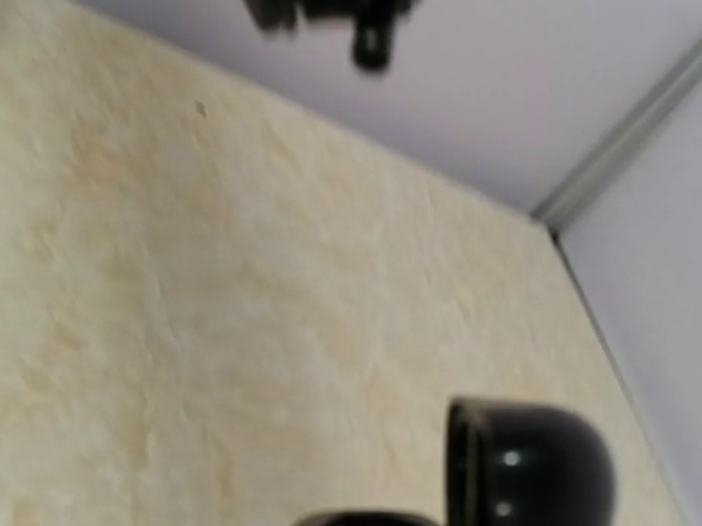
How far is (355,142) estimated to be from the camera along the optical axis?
2.598 feet

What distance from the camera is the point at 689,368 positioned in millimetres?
755

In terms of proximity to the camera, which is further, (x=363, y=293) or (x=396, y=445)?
(x=363, y=293)

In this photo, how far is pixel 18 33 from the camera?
1.879ft

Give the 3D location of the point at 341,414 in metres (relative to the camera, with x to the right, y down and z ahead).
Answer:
(-0.006, 0.098, 0.495)

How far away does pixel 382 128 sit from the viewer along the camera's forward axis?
0.868m

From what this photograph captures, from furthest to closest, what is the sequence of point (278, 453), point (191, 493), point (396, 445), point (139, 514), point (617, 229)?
point (617, 229), point (396, 445), point (278, 453), point (191, 493), point (139, 514)

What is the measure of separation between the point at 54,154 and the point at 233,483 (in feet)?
0.842

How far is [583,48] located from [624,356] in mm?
352

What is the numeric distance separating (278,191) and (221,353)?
205mm

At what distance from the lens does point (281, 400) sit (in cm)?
47.1

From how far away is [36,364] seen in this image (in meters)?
0.380

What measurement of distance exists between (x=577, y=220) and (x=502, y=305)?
0.292 m

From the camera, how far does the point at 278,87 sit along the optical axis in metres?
0.808

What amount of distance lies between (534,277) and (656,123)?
26.4cm

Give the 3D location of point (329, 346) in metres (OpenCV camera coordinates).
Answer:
(-0.015, 0.058, 0.535)

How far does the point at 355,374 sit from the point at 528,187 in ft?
1.733

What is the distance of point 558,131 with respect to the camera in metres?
0.916

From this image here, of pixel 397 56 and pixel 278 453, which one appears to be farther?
pixel 397 56

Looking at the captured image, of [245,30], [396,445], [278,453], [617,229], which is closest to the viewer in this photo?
[278,453]

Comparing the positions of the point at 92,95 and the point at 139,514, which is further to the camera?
the point at 92,95

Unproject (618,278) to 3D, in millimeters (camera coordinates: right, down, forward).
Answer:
(316, 19, 878)

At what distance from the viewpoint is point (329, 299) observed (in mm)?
573
